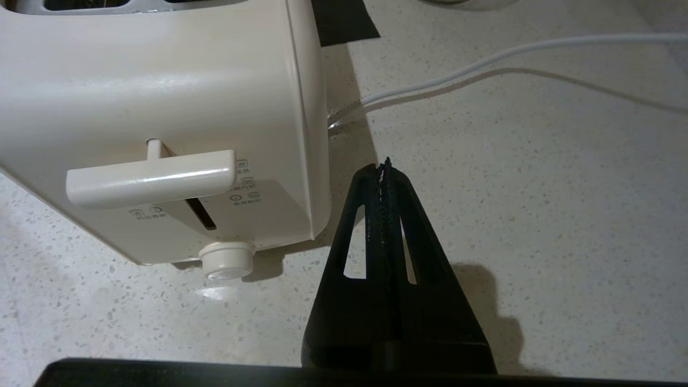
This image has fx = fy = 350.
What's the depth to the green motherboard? Green motherboard not found
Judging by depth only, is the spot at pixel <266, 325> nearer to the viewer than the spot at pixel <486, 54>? Yep
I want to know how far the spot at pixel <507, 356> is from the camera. ~9.4 inches
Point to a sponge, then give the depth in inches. Sponge not found
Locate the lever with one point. <153, 177>
